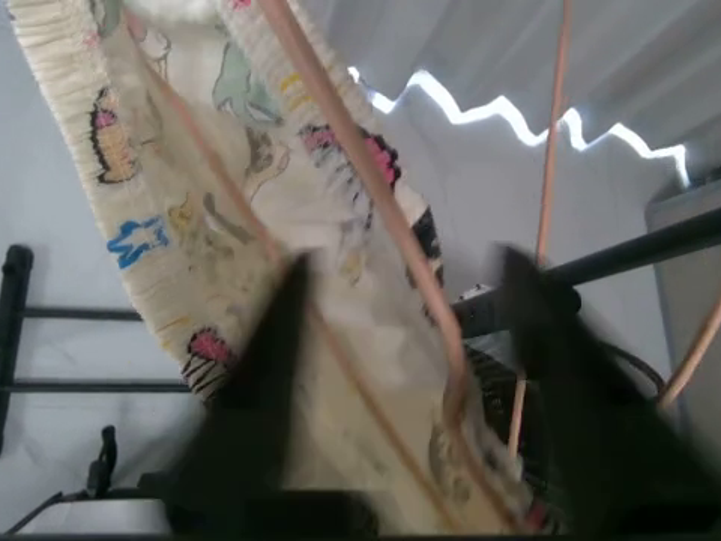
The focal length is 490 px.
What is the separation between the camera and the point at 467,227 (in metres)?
1.203

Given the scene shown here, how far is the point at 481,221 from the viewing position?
1.217m

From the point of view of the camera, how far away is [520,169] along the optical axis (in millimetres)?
1259

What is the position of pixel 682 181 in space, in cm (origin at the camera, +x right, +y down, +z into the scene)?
(93.6, -26.0, 138.5)

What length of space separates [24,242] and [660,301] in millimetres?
1582

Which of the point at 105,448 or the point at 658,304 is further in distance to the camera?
the point at 658,304

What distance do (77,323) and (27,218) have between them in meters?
0.231

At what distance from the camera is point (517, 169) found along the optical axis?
125.6 cm

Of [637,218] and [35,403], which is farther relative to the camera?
[637,218]

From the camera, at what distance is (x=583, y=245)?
1.305 metres

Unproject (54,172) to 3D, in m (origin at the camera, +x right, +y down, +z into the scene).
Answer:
(-0.617, -0.199, 0.981)

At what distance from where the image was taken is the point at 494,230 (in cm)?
122.9

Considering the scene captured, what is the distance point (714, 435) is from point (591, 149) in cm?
82.0

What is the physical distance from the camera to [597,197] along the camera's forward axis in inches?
51.71

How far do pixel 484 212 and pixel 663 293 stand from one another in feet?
2.018

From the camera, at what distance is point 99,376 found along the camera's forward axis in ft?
3.112

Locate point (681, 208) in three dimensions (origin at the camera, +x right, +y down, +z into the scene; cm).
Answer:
(89.5, -17.5, 133.2)

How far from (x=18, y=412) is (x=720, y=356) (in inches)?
62.82

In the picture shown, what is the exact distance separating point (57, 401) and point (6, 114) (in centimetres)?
57.6

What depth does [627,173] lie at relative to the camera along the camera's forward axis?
1340 mm

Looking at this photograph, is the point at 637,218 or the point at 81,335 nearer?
the point at 81,335
